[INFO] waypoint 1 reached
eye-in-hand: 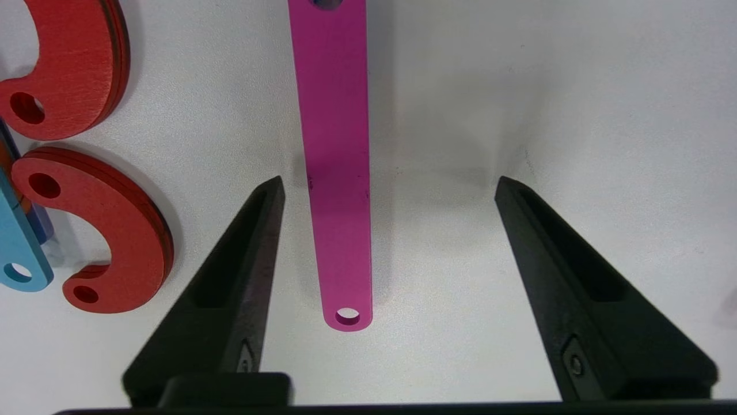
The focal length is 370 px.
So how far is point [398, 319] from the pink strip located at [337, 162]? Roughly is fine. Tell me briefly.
Approximately 82 mm.
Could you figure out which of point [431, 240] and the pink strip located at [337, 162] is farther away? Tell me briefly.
point [431, 240]
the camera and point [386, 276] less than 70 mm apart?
No.
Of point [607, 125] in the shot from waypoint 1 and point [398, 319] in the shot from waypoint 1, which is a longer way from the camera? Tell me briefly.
Farther: point [398, 319] in the shot from waypoint 1
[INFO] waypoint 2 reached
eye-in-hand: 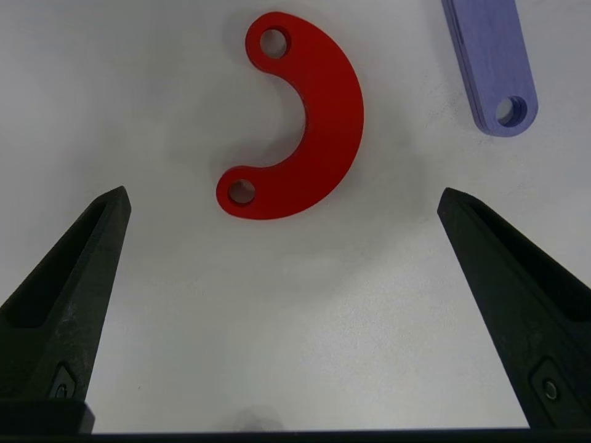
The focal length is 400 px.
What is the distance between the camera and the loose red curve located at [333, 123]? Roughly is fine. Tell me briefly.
It's 135 mm away.
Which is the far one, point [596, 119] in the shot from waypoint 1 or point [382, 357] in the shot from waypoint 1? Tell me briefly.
Looks like point [382, 357] in the shot from waypoint 1.
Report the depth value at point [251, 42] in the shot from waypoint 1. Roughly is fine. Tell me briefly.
Looks like 108 mm.
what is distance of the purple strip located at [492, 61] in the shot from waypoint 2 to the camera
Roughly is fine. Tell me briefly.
134 mm, roughly.
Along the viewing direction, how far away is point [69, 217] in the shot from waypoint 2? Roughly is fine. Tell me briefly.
I'd say 142 mm.
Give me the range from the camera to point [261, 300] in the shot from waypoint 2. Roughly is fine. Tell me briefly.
I'd say 156 mm.
